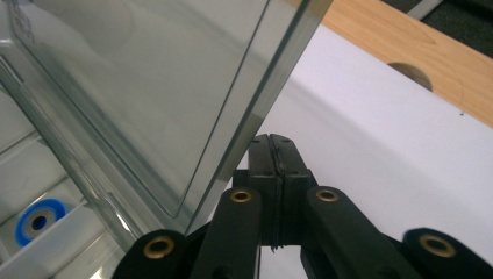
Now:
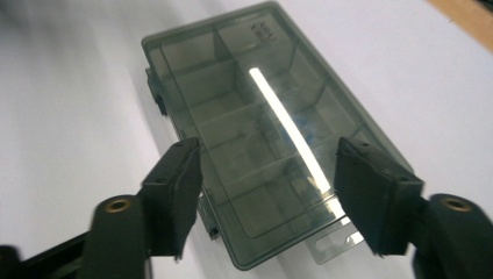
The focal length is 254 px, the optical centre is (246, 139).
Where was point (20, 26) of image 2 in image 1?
out of view
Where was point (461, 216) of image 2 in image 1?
on the gripper
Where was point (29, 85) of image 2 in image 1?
out of view
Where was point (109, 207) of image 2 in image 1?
on the gripper
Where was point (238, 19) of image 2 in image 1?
out of view
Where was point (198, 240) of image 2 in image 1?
out of view
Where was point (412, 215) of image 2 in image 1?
on the gripper
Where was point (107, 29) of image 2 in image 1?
out of view
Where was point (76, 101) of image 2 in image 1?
out of view
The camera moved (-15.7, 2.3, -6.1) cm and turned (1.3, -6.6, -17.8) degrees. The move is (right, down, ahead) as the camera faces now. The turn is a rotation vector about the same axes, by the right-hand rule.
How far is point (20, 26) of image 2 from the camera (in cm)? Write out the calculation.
Match in image 1: out of view, so can't triangulate
Depth by eye: about 27.6 cm
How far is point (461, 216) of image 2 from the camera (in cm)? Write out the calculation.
Match in image 1: it moves with the camera, so can't triangulate
Depth by eye: about 6.0 cm
